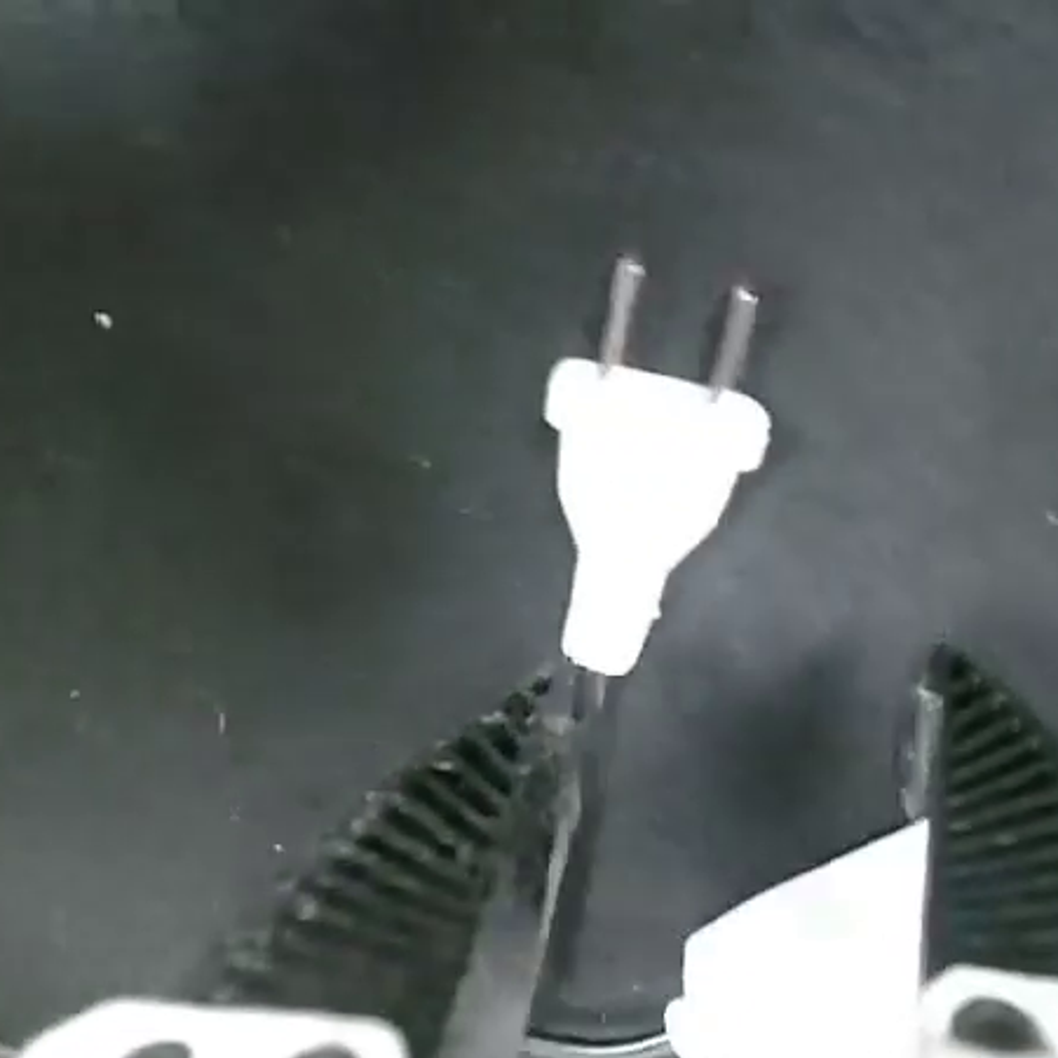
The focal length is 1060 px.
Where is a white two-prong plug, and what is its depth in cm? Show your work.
Location: (658, 446)
Opposite edges: (559, 470), (762, 454)
Size in the image = sqrt((762 - 559)**2 + (470 - 454)**2) = 204 px
Actual size ~ 2.6 cm
Depth = focal length * actual size / size in the image = 1060 * 2.6 / 204 = 13.5 cm
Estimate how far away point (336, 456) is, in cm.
13.7
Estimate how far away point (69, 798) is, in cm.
16.6
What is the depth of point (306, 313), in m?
0.128
